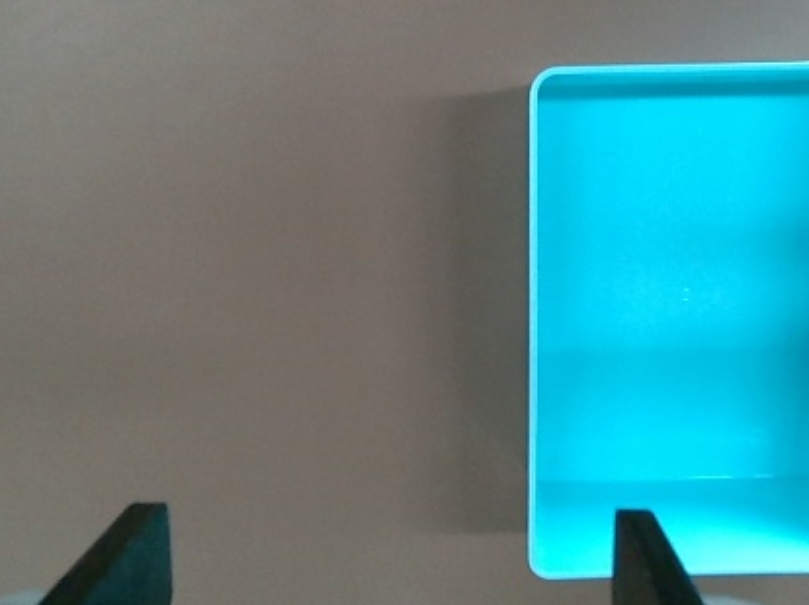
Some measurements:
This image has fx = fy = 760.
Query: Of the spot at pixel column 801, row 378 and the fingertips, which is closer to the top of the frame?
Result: the spot at pixel column 801, row 378
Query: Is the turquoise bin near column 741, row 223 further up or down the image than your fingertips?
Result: up
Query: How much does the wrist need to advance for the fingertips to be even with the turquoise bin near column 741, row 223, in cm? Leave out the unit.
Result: 37
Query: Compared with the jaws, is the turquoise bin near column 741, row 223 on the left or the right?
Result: right
